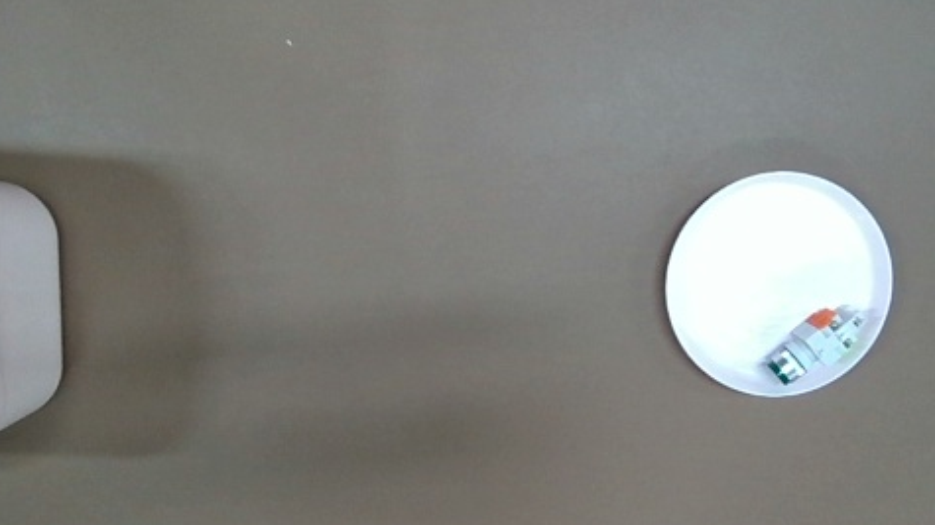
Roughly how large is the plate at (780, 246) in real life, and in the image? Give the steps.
Physical size ≈ 18.5 cm
Edge pixels: (666, 284), (892, 284)
Apparent size = 892 − 666 = 226 px
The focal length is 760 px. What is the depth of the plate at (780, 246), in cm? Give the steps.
Distance from the camera = focal length × physical size / apparent size = 760 × 18.5 / 226 = 62.2 cm
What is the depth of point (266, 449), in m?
0.662
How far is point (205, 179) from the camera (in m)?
0.630
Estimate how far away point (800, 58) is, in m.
0.609
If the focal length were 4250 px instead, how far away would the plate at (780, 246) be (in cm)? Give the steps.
Distance from the camera = focal length × physical size / apparent size = 4250 × 18.5 / 226 = 347.9 cm
